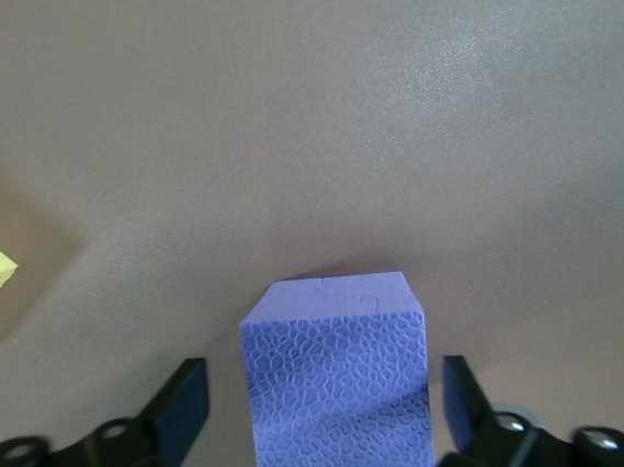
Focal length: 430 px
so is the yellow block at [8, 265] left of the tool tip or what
Yes

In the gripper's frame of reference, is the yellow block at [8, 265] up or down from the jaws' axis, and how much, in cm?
3.2 up

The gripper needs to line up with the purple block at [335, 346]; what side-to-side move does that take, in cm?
0.5 to the right

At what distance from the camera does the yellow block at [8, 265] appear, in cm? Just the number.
19.0

